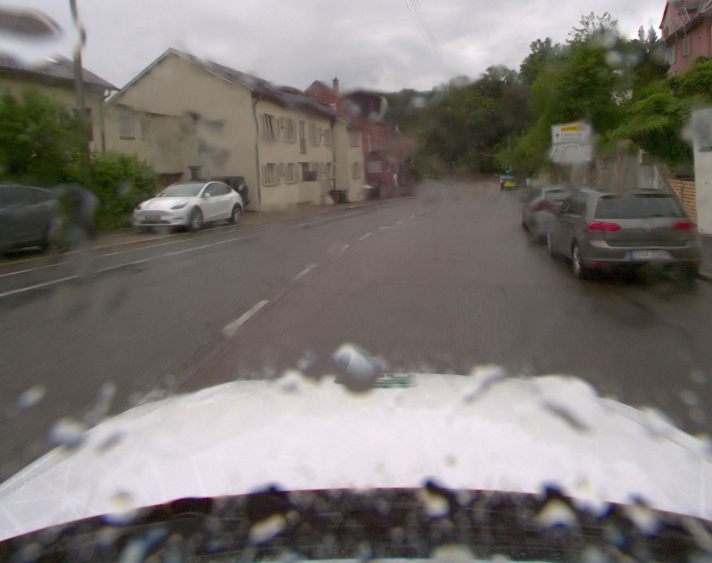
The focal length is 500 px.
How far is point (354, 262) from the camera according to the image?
9.68 m

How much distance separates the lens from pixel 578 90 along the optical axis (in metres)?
33.0

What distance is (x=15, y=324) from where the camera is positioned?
5.68 m

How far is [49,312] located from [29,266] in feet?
14.2

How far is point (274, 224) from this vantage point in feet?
61.7

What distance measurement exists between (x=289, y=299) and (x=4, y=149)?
11899mm

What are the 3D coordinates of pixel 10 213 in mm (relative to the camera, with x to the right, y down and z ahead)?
(-6516, -1297, 9525)

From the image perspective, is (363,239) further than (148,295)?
Yes

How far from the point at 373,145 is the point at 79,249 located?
44301mm

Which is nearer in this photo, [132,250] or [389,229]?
[132,250]

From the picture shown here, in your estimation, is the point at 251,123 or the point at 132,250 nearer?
the point at 132,250

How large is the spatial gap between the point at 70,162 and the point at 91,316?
10796 millimetres

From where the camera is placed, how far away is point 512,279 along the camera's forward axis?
7.90 metres

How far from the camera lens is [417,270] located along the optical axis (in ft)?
28.4

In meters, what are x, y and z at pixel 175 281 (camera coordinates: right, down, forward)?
(-2.77, -0.03, 7.93)

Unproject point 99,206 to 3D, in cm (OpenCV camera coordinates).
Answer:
(-830, -243, 1626)

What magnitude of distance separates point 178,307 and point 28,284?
329cm

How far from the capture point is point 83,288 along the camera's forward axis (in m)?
7.51

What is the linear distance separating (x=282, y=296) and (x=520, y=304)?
311 centimetres

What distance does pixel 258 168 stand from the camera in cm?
2737

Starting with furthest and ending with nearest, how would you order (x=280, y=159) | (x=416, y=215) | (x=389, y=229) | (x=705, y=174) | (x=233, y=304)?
1. (x=280, y=159)
2. (x=416, y=215)
3. (x=389, y=229)
4. (x=705, y=174)
5. (x=233, y=304)

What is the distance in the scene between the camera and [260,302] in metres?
6.57

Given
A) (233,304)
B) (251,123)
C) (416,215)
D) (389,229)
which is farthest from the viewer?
(251,123)
